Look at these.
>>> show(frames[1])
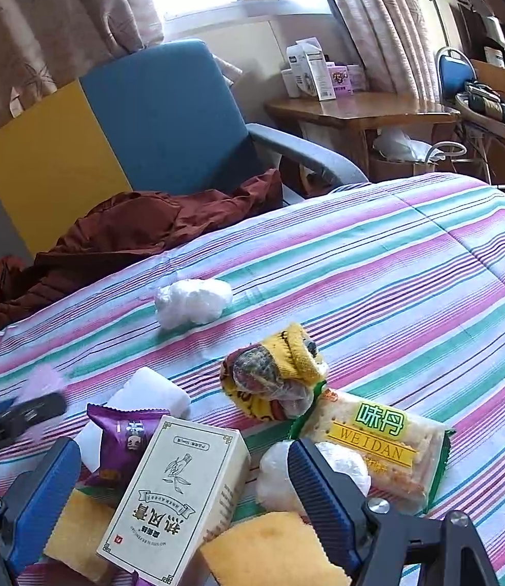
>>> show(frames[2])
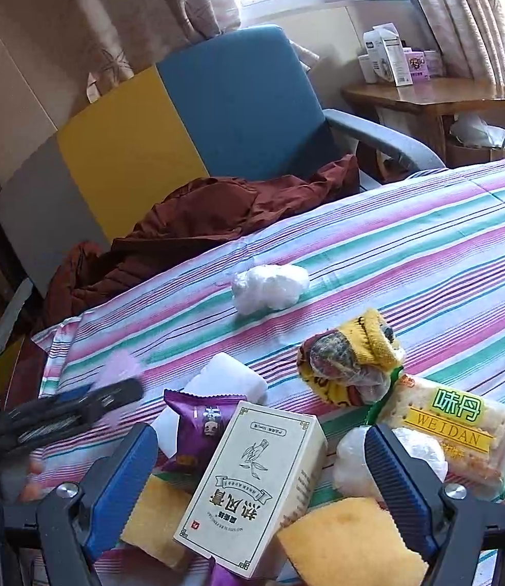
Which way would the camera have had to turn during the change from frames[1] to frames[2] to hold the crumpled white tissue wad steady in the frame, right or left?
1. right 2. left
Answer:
1
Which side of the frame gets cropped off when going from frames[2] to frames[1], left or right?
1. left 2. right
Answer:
1
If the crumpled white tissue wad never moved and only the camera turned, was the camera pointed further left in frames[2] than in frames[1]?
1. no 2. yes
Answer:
2
